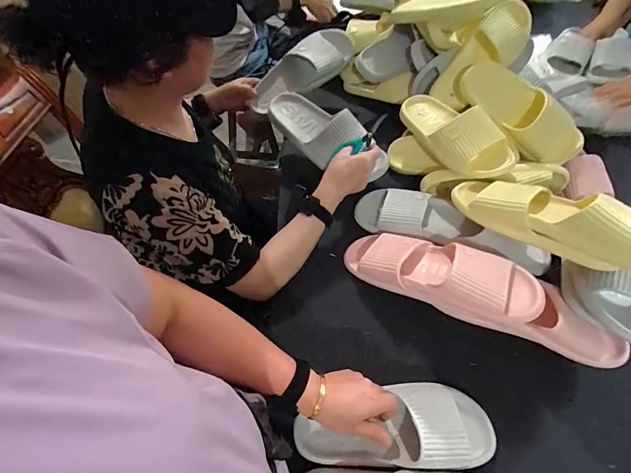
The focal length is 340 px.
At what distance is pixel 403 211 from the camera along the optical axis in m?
0.638

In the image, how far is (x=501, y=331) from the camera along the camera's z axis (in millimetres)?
556

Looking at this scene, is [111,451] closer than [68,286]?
Yes

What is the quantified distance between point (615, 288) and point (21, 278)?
0.638m

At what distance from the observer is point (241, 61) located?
135.9 centimetres

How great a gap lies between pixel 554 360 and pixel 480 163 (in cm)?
34.1

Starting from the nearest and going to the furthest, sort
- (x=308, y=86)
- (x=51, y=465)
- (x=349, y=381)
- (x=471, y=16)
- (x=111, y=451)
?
(x=51, y=465)
(x=111, y=451)
(x=349, y=381)
(x=471, y=16)
(x=308, y=86)

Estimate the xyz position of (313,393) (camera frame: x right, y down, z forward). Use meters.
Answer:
(-0.003, 0.197, 0.428)

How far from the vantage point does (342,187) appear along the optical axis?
0.630 m

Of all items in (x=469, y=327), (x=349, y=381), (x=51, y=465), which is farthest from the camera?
(x=469, y=327)

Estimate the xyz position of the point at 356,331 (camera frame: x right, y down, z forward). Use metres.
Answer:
(0.068, 0.161, 0.577)

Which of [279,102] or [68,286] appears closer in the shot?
[68,286]

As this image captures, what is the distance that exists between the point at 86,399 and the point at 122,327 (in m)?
0.066

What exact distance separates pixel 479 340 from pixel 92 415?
1.781 feet

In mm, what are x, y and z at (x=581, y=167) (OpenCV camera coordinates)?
(528, -138, 679)

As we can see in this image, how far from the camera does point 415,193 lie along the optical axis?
67.0 cm

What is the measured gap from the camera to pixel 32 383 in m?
0.169

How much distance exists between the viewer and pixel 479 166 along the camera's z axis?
24.04 inches

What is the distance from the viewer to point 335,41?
839 mm

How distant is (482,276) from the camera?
48.2 centimetres

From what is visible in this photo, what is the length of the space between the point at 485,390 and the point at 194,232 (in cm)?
51.1

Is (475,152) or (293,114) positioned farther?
(293,114)

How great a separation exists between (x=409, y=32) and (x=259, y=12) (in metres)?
0.465
